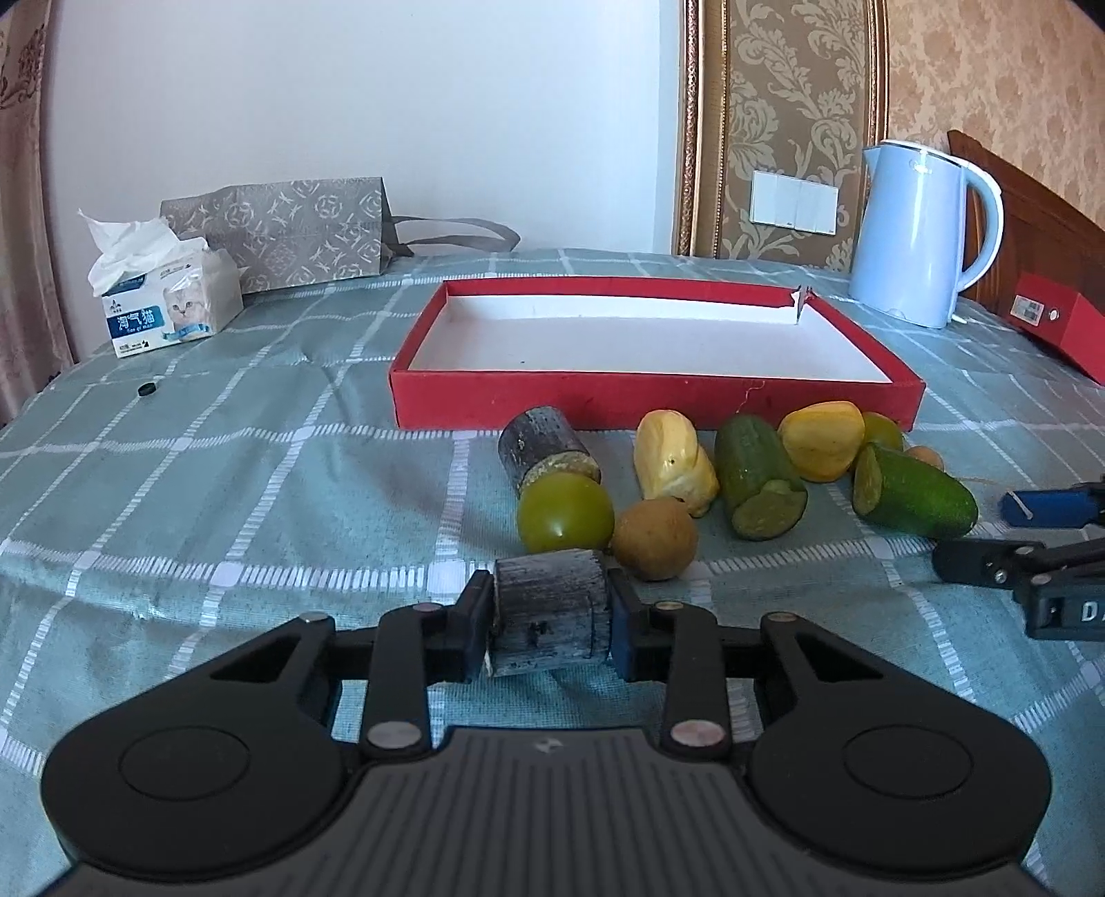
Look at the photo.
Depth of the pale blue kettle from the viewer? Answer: 47.0 cm.
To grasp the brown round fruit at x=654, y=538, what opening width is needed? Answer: 3.2 cm.
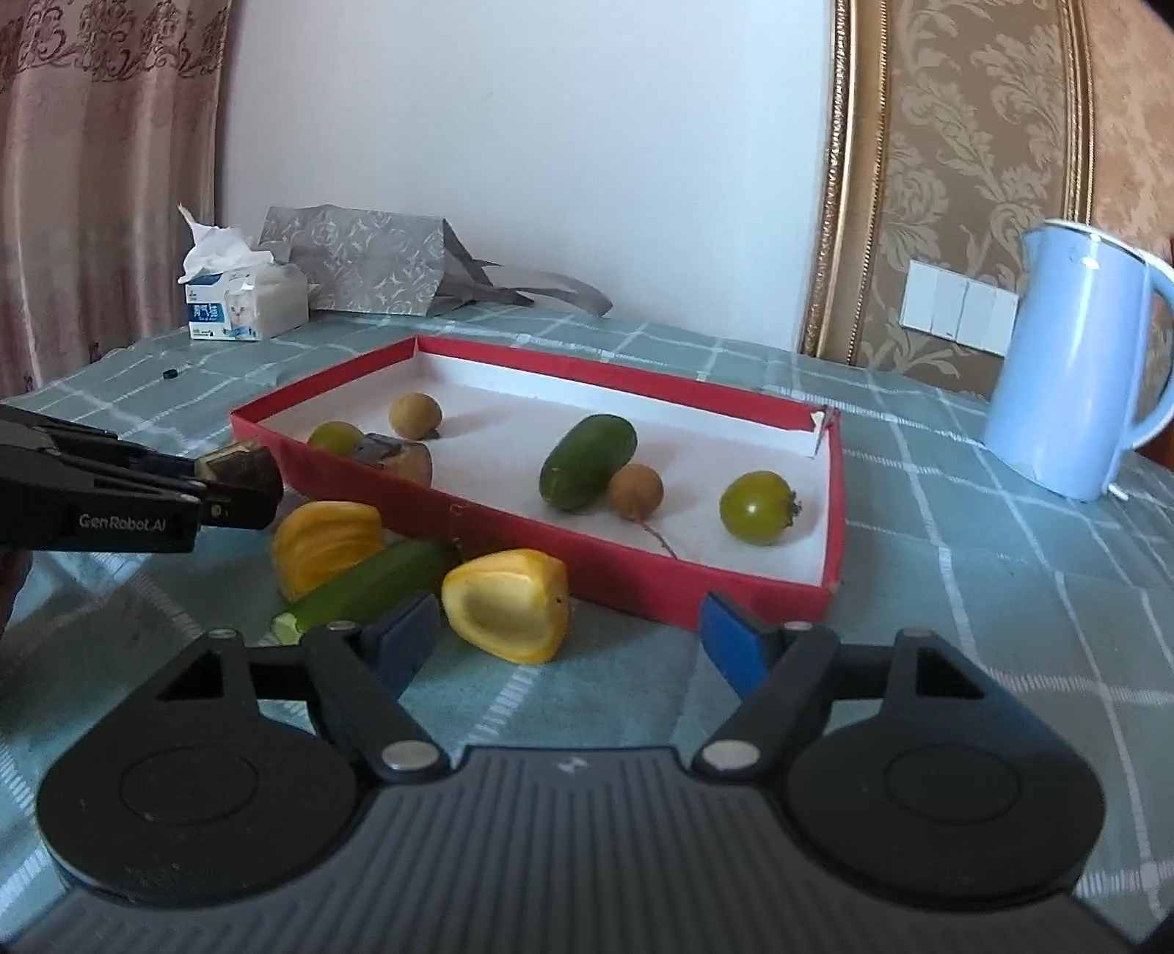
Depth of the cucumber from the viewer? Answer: 26.4 cm.
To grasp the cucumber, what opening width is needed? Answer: 3.2 cm.
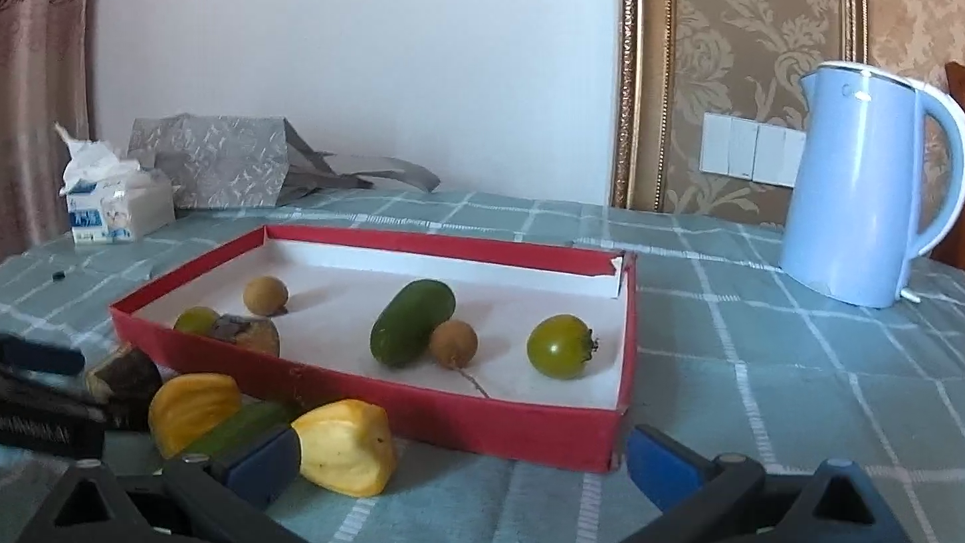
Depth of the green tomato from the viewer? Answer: 25.2 cm.
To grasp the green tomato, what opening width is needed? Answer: 3.3 cm.
